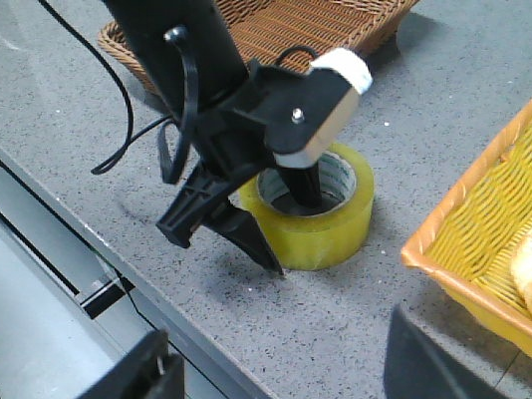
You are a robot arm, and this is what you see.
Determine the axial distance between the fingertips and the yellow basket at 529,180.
29.7 centimeters
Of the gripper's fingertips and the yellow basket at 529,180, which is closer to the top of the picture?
the yellow basket at 529,180
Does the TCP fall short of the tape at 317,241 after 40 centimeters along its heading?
no
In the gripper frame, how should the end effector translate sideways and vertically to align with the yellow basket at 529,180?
right by 20.7 centimeters; down by 3.5 centimeters
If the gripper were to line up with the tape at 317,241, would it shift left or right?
right
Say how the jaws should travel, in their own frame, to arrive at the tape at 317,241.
right by 3.0 centimeters; down by 6.8 centimeters; forward by 24.2 centimeters
